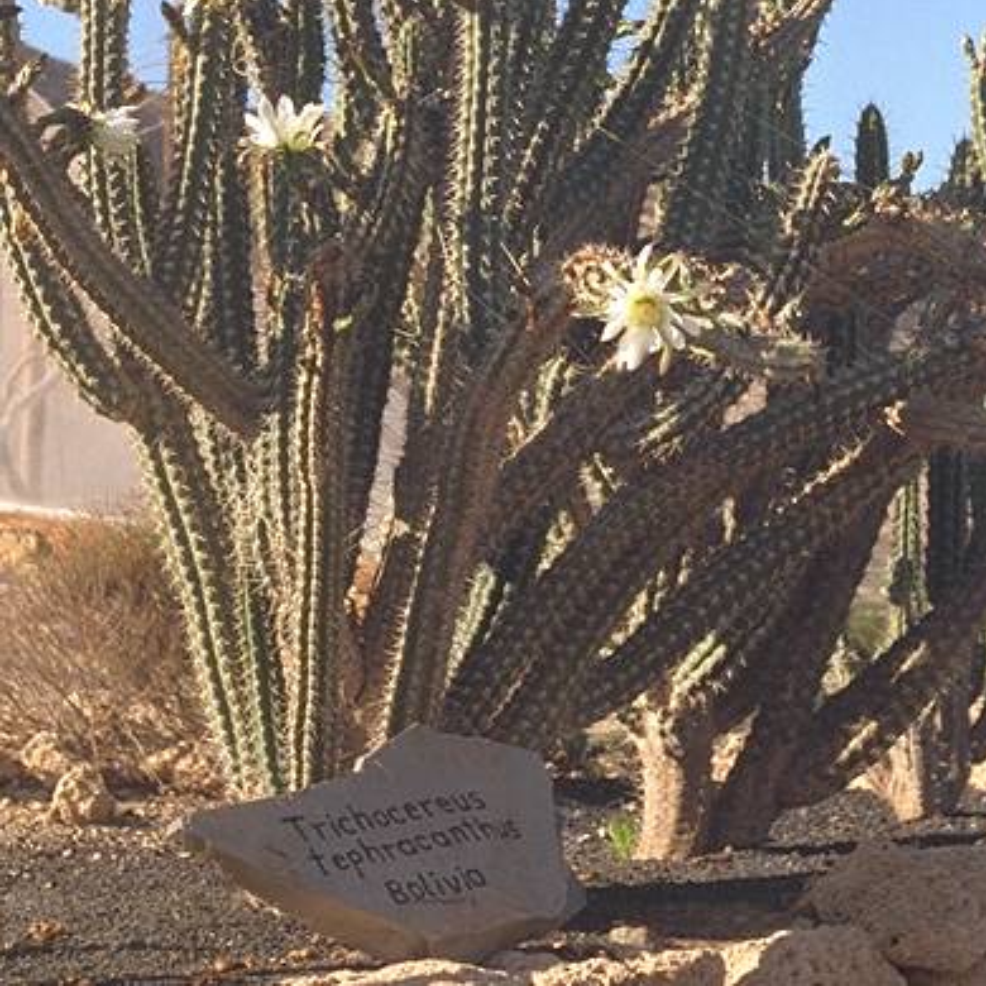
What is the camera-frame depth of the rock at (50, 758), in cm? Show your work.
Edge pixels: (28, 740), (62, 776)
Physical size across the view: about 16.6 cm
Apparent size = sqrt((62 - 28)^2 + (776 - 740)^2) = 50 px
Focal length: about 2730 px
Distance = focal length * physical size / apparent size = 2730 * 16.6 / 50 = 906.4 cm
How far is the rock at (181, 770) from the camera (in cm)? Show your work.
Edge pixels: (141, 765), (219, 774)
Physical size across the view: about 26.1 cm
Apparent size = sqrt((219 - 141)^2 + (774 - 765)^2) = 79 px
Distance = focal length * physical size / apparent size = 2730 * 26.1 / 79 = 901.9 cm
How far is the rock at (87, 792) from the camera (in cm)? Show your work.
Edge pixels: (49, 804), (117, 804)
Physical size across the view: about 19.6 cm
Apparent size = 117 - 49 = 68 px
Distance = focal length * physical size / apparent size = 2730 * 19.6 / 68 = 786.9 cm
